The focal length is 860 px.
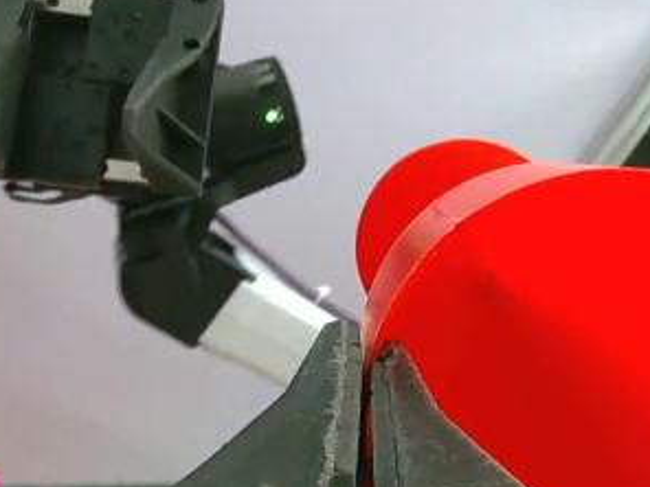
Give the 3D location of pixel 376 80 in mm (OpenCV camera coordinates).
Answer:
(51, -159, 835)

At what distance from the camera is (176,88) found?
1.244 ft

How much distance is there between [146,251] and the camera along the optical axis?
0.48 m

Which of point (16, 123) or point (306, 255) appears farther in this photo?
point (306, 255)

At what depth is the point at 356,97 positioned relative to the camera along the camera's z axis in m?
0.84

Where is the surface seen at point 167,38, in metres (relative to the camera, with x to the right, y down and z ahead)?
(-0.069, -0.091, 0.382)

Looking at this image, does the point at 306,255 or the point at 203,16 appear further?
the point at 306,255

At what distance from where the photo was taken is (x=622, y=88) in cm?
93.5

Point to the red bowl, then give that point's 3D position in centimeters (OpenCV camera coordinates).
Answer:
(620, 325), at (5.5, 1.5, 15.8)

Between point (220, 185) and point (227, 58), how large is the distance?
1.032 feet

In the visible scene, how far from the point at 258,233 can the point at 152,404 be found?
20.9 cm

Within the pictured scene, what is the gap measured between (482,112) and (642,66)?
204mm

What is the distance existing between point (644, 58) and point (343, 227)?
1.267ft

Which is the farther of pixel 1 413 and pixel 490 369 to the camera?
pixel 1 413

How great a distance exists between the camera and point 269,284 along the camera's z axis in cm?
52.2

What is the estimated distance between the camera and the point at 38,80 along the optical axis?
397 millimetres

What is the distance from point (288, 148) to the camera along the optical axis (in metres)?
0.50

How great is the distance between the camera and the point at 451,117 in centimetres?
87.6
